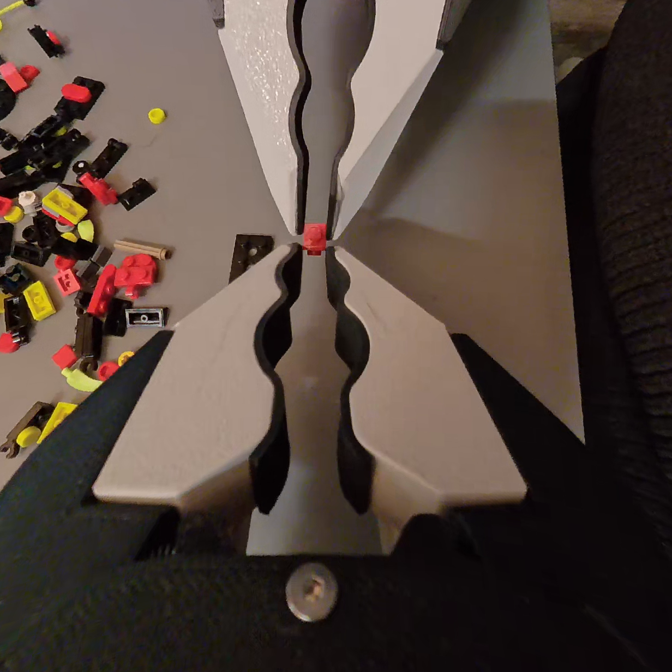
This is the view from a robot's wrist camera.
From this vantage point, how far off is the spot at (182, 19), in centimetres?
23.0 centimetres
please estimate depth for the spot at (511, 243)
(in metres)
0.191 metres
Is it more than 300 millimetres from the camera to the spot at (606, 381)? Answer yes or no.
No
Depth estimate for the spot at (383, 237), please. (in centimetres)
19.3 centimetres
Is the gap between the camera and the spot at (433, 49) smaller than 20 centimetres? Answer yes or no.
Yes
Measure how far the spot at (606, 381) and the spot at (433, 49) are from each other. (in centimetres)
13.6 centimetres
